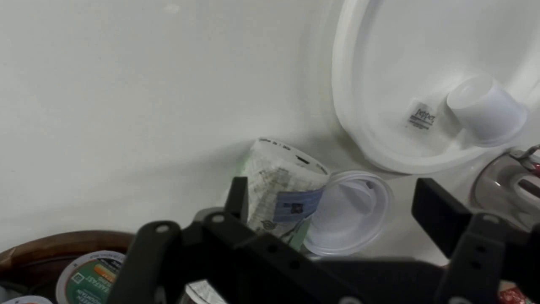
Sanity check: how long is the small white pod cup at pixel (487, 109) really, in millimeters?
Roughly 59 millimeters
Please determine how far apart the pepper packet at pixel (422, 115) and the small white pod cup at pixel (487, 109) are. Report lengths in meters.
Roughly 0.047 meters
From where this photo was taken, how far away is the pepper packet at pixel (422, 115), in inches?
Roughly 10.7 inches
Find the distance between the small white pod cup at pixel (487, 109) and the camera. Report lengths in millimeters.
Roughly 243 millimeters
